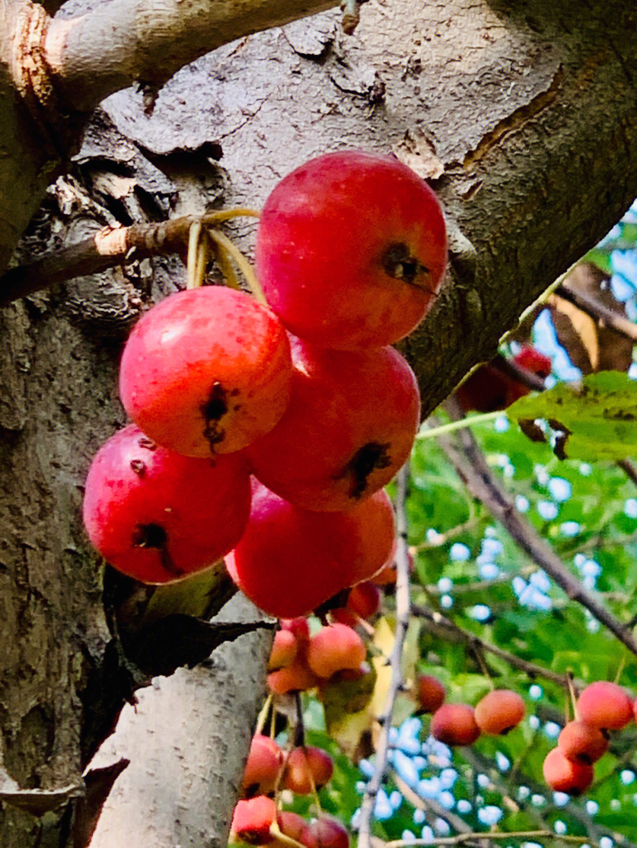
From the camera's point of view, which is nearer: the surface at [518, 256] or the red crabapple at [350, 250]?
the red crabapple at [350, 250]
From this vantage point, how far off is the cluster of crabapples at [280, 395]?
20.1 cm
Camera-to-surface at [322, 229] range?
20.2 cm
What's the z-distance of the surface at [312, 521] from the camera?
23.3 cm
I'm checking: the surface at [179, 517] further than 10 cm from the camera? Return a boolean.
true
Using depth, how far is the cluster of crabapples at [280, 395] from the surface at [312, 521]?
3.8 cm
